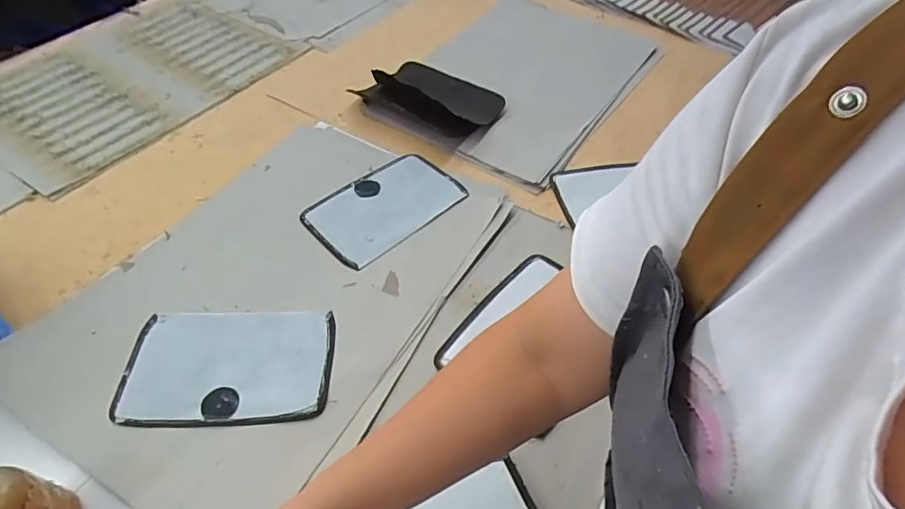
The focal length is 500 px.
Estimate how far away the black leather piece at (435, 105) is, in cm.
91.7
